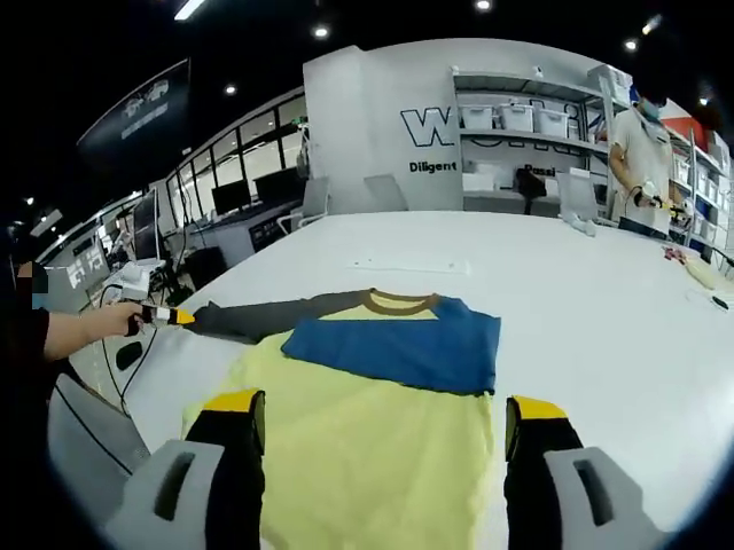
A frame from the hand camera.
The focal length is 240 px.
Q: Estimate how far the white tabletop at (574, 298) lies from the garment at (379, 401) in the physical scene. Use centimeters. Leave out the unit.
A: 39.6
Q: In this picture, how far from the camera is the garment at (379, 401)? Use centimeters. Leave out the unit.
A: 24.5
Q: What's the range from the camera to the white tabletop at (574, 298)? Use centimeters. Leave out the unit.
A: 35.0
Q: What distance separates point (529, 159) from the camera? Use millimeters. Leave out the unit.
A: 1955
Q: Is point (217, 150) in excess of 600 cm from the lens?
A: No
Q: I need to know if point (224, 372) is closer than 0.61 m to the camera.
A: Yes
